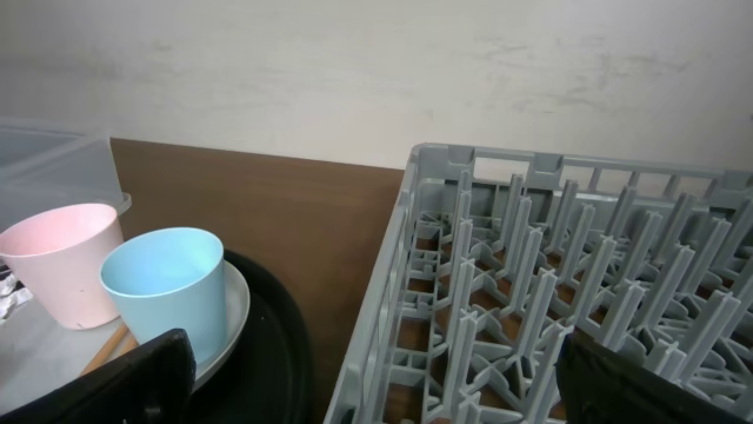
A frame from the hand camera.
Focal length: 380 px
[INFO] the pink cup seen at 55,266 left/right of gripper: left
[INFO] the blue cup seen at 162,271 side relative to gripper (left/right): left
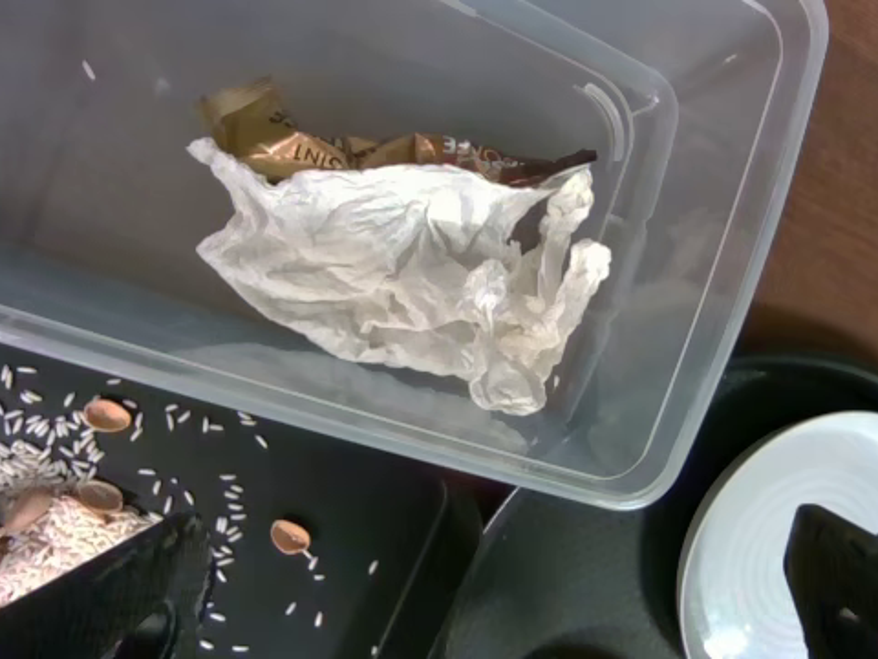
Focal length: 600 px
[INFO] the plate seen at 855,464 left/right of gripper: right
